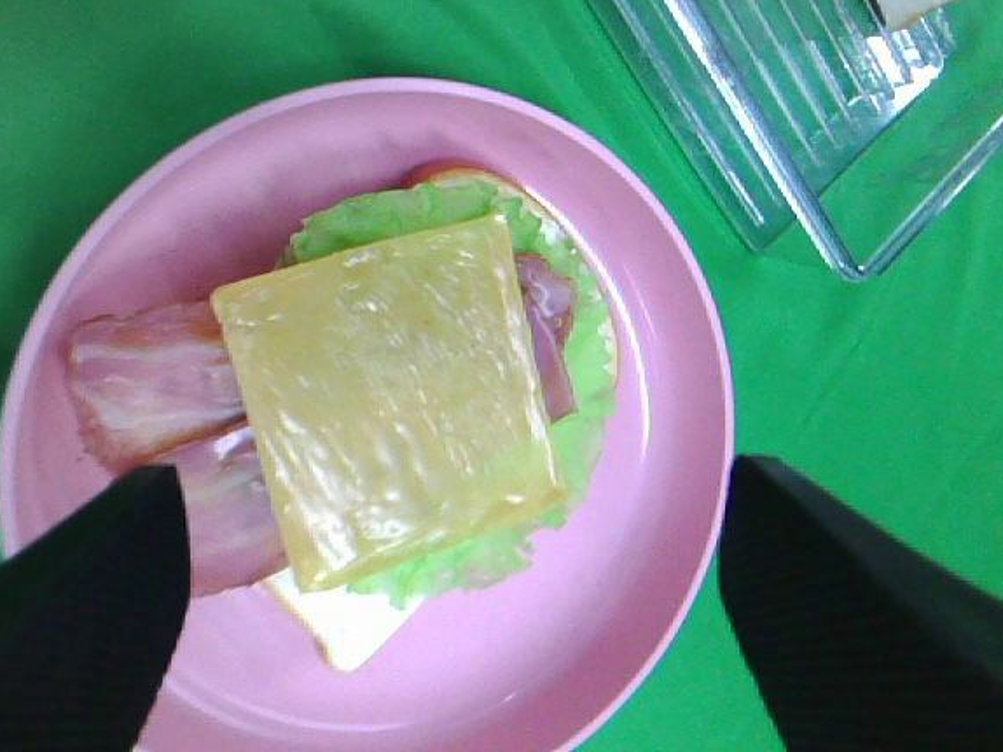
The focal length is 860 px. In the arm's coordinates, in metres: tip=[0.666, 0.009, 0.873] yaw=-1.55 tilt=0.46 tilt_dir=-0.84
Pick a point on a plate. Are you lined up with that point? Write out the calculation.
Plate: at (523, 663)
Spot straight below the gripper: (297, 387)
Error right in the picture ~ 0.079 m
Error up in the picture ~ -0.096 m
Picture right, in the arm's axes = (cos(yaw), sin(yaw)) = (cos(-1.55), sin(-1.55)) = (0.021, -1.000)
Picture up, in the arm's axes = (-sin(yaw), cos(yaw)) = (1.000, 0.021)
Move = error right * picture right + error up * picture up = 0.079 * (0.021, -1.000) + (-0.096) * (1.000, 0.021) = (-0.094, -0.081) m
Goal = tip + move = (0.666, 0.009) + (-0.094, -0.081) = (0.572, -0.072) m
Distance to move = sqrt((-0.094)**2 + (-0.081)**2) = 0.124 m
Lined up (within 0.02 m)? 0.124 >= 0.02, so no
